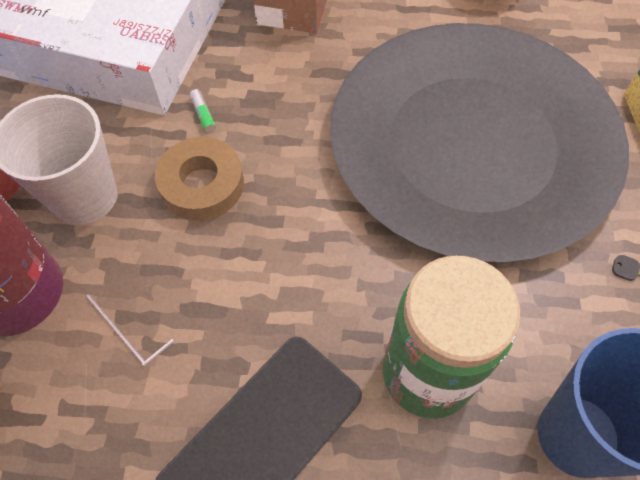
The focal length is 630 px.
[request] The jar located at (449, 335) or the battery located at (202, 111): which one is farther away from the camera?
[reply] The battery
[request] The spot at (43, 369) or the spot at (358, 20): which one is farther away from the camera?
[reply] The spot at (358, 20)
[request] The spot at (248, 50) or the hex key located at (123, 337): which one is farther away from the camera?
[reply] The spot at (248, 50)
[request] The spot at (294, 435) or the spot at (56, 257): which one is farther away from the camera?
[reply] The spot at (56, 257)
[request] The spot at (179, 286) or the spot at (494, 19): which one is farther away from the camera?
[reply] The spot at (494, 19)
